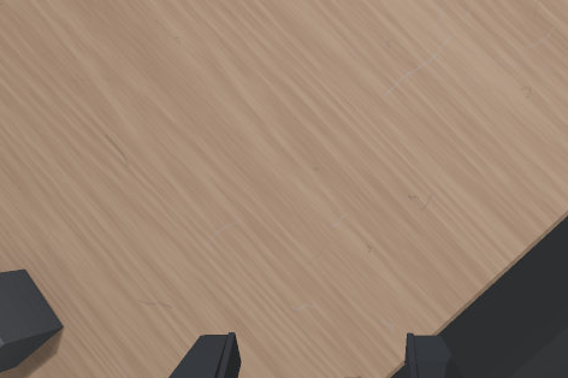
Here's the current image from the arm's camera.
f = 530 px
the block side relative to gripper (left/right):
Left
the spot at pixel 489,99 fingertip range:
0.155m
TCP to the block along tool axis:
0.090m
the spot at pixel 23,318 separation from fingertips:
0.210m
